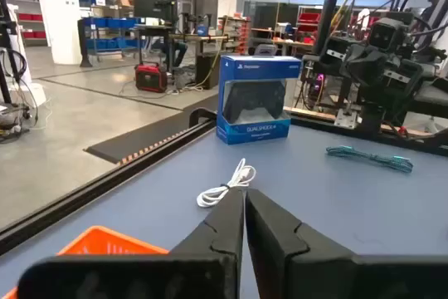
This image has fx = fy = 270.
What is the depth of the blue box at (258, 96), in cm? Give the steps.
Physical size ≈ 19.8 cm
Edges: (256, 139), (261, 56)
Size in pixels = √((261 - 256)² + (139 - 56)²) = 83 px
Depth = focal length · physical size / size in pixels = 270 · 19.8 / 83 = 64.4 cm
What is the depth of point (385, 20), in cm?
50.5
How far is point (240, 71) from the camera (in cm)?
59.0
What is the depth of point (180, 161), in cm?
56.1
